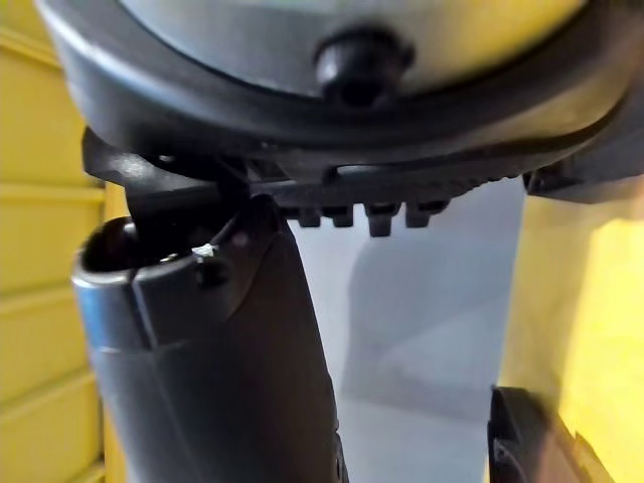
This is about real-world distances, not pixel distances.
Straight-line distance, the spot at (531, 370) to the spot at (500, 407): 1.5 cm.
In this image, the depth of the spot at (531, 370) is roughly 9.7 cm.
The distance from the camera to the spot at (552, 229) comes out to 9.3 cm.
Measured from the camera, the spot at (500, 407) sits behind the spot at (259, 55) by 5.1 cm.
